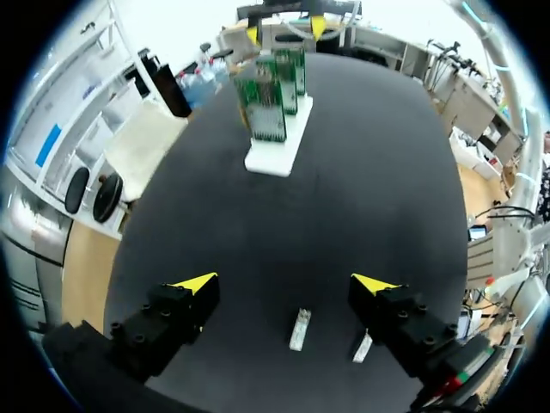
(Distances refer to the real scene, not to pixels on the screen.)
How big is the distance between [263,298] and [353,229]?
15.7 cm

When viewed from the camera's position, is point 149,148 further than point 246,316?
Yes

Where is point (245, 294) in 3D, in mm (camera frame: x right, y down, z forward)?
(-51, 113, 220)

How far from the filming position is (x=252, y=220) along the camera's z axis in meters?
0.263

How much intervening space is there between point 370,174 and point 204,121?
1.283 feet

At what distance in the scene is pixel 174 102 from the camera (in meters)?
1.386

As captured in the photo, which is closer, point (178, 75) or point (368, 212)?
point (368, 212)

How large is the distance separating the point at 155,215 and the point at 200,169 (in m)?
0.124

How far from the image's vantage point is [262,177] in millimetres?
293

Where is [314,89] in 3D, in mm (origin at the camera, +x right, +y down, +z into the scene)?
(84, -321, 396)

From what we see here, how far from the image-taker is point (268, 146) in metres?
0.281

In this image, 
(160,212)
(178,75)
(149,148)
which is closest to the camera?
(160,212)

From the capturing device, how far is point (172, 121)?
0.864 m

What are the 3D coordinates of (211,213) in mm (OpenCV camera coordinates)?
(-114, 5, 273)

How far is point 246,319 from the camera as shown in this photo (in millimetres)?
205

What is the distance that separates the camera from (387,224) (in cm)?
24.1

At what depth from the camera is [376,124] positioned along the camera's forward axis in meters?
0.327

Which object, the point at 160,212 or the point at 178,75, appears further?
the point at 178,75

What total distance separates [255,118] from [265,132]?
0.094ft

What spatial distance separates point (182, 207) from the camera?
0.282 meters

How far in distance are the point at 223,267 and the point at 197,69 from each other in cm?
211.1

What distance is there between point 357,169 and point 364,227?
104 mm

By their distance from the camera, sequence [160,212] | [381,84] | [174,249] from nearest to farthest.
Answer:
[174,249] < [160,212] < [381,84]
